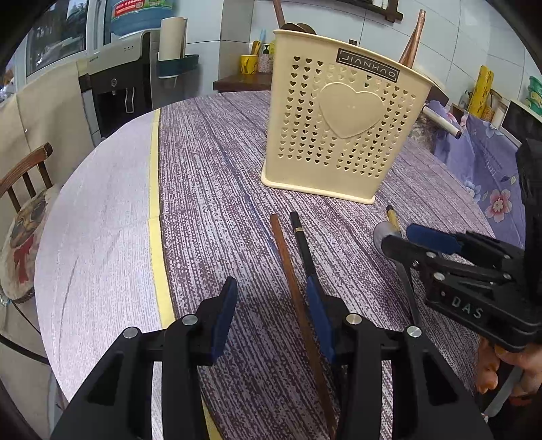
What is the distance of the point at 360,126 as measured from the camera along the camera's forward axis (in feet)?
0.50

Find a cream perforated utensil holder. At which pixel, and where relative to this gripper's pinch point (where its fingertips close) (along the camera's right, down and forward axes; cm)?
(342, 135), offset (6.2, -11.5, 3.1)

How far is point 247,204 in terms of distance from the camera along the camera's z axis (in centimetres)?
19.2

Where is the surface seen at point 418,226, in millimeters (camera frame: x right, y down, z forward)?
(135, -1, 157)

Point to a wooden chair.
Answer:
(24, 176)

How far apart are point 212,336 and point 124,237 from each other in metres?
0.14

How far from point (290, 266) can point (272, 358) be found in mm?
68

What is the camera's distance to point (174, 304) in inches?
4.82

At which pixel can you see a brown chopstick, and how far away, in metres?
[291,271], 0.148 metres

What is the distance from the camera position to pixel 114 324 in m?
0.10

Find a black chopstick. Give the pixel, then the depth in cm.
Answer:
[303, 244], 16.5 cm

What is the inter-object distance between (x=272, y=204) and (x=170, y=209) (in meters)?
0.10

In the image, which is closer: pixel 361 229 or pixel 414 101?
pixel 414 101

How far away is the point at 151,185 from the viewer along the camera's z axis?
19.6 centimetres

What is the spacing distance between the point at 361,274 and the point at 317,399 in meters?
0.10

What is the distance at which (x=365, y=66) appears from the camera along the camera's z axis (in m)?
0.11

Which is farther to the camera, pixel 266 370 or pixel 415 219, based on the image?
pixel 415 219

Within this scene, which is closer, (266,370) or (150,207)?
(266,370)

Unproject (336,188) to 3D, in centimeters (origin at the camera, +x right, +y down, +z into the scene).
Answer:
(6.9, -4.1, 21.0)

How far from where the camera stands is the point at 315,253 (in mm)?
165

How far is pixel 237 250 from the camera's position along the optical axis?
15.9 centimetres
